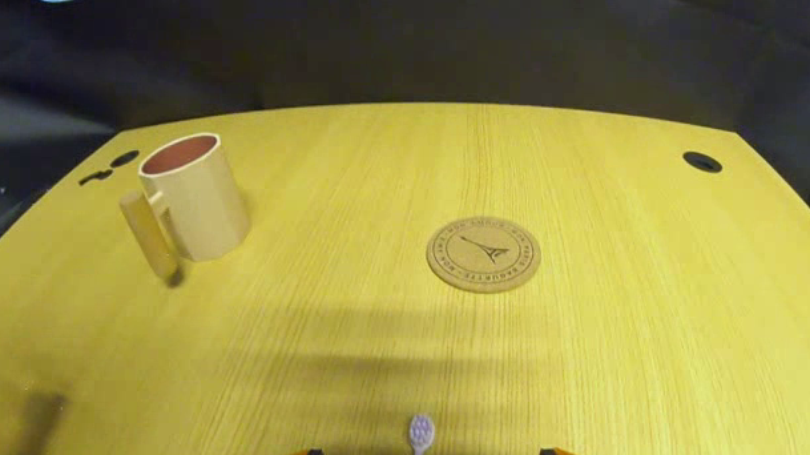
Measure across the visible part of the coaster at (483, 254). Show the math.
True size ≈ 8.9 cm
Edges: (427, 255), (539, 255)
Size in the image = 539 − 427 = 112 px
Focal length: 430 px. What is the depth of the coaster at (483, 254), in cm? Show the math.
Distance from the camera = focal length × true size ÷ size in the image = 430 × 8.9 ÷ 112 = 34.2 cm
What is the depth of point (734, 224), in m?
0.350
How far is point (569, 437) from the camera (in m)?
0.218
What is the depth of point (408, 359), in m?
0.266
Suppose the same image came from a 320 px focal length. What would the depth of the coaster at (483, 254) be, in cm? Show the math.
Distance from the camera = focal length × true size ÷ size in the image = 320 × 8.9 ÷ 112 = 25.4 cm
